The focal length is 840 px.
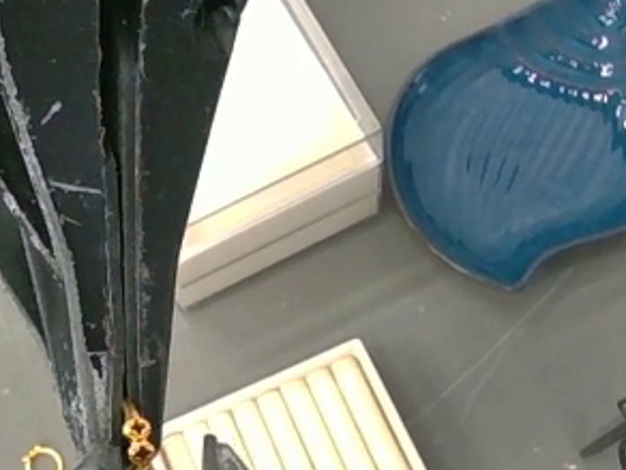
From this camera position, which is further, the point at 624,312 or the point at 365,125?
the point at 624,312

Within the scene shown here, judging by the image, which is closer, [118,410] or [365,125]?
[118,410]

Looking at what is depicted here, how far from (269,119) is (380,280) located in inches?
4.57

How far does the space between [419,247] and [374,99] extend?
105 millimetres

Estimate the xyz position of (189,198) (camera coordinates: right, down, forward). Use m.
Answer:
(-0.021, -0.006, 0.141)

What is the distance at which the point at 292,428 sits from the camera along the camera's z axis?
18.33 inches

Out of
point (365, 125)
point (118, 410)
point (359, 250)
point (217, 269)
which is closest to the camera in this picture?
point (118, 410)

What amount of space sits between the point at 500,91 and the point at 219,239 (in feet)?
0.655

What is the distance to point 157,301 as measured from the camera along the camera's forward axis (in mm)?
142

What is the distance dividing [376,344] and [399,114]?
13.7 cm

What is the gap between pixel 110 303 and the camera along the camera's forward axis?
0.137 m

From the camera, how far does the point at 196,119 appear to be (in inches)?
5.42

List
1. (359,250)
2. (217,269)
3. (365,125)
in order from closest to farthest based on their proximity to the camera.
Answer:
1. (365,125)
2. (217,269)
3. (359,250)

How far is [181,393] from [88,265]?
371 millimetres

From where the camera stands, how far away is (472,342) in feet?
1.626

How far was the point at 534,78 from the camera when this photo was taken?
0.546m

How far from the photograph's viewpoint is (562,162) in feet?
1.719

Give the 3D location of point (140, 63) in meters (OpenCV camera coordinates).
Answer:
(-0.027, -0.026, 0.130)

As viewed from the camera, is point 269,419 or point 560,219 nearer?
point 269,419

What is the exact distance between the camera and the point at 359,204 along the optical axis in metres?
0.504

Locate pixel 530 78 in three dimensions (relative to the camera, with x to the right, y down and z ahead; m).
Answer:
(0.128, -0.092, 0.546)

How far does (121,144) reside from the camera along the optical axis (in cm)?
13.5

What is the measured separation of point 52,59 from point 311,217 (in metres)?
0.366
